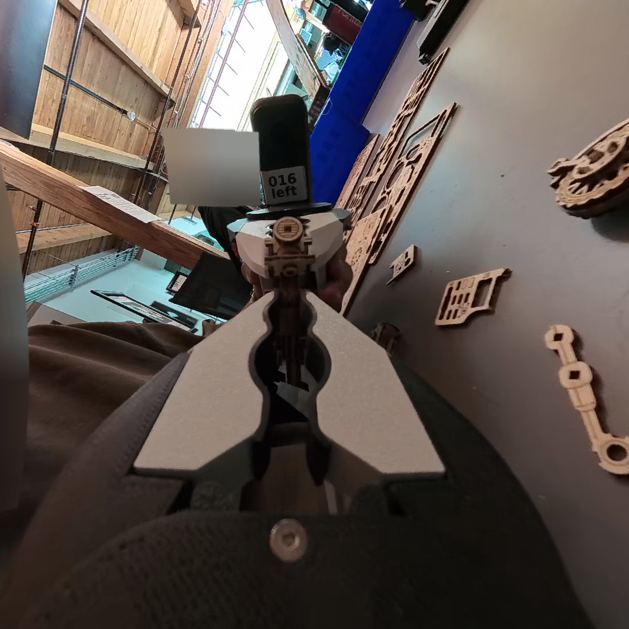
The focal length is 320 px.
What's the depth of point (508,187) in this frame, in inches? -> about 7.5 inches
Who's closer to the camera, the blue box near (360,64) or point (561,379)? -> point (561,379)
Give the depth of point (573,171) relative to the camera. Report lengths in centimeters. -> about 13.0 centimeters
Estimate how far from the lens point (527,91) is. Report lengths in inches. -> about 8.6 inches
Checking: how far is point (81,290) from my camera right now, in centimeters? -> about 432.7 centimeters
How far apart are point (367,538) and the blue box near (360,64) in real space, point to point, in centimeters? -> about 101.2 centimeters
